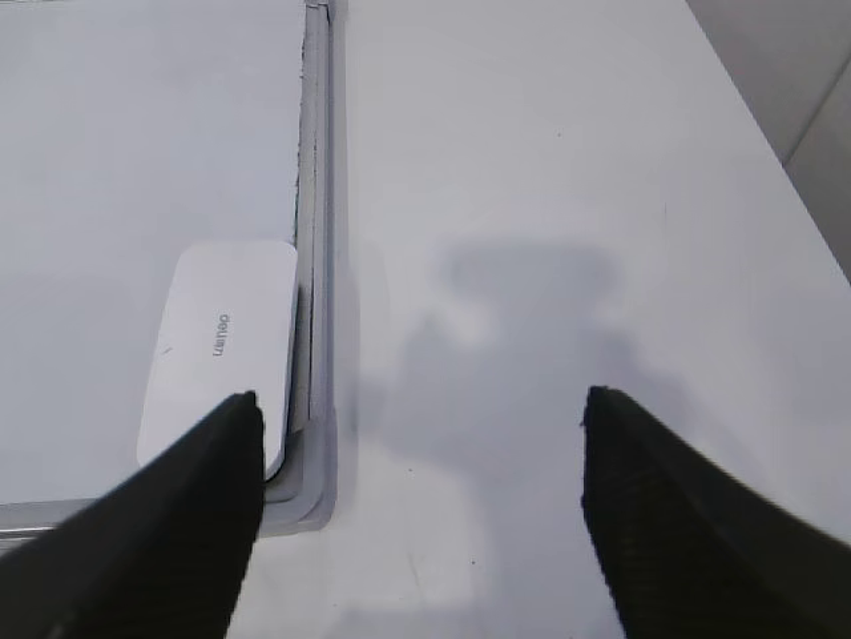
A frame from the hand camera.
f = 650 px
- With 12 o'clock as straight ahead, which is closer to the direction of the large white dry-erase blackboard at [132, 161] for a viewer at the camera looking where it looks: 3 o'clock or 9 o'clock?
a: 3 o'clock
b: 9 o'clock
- b
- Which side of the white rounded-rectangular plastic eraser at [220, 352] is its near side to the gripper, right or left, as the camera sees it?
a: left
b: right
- b
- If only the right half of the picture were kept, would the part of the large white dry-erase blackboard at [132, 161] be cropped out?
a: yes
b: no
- a
